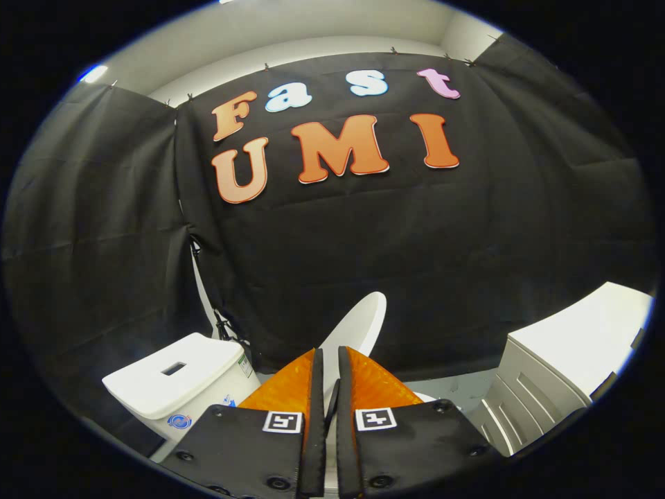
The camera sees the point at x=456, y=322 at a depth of 929 millimetres.
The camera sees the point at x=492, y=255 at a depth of 827 millimetres.
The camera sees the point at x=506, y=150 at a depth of 720 millimetres.
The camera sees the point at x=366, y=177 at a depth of 883 millimetres.
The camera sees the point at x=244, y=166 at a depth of 986 millimetres.
